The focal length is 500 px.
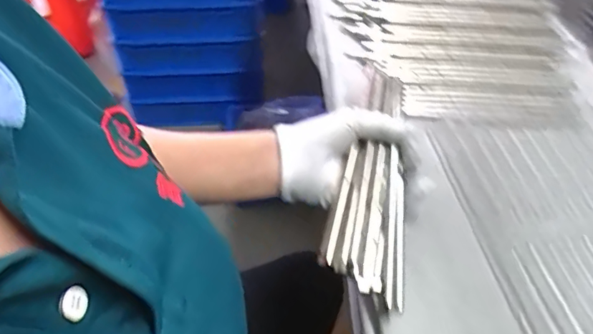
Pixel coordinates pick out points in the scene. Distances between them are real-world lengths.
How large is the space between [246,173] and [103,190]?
192 millimetres

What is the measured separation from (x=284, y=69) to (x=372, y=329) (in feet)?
5.985

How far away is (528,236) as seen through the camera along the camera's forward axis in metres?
0.424

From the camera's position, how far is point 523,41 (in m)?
0.602

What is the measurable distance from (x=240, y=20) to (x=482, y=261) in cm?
108.6

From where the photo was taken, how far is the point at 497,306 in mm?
378

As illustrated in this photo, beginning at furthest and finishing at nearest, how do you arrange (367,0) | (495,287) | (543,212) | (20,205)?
(367,0) > (543,212) > (495,287) > (20,205)

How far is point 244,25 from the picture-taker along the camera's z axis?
1352mm

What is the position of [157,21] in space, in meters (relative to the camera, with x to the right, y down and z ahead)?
(-0.366, -0.383, 1.327)

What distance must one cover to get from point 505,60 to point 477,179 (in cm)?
18.6

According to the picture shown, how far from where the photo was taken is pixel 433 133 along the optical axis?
1.658 ft

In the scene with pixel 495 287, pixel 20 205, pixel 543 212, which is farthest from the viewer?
pixel 543 212

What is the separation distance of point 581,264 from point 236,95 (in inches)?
46.90

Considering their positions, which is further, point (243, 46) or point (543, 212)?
point (243, 46)

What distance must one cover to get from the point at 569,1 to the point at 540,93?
201 millimetres

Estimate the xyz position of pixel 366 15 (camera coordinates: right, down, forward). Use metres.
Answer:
(0.087, -0.188, 0.622)

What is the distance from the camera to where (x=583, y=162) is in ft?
1.600

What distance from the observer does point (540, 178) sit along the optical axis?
18.50 inches

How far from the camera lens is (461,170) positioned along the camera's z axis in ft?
1.557

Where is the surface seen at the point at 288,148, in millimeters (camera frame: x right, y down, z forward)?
(-7, -15, 408)

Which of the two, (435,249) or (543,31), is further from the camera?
(543,31)

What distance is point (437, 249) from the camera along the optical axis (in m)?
0.405
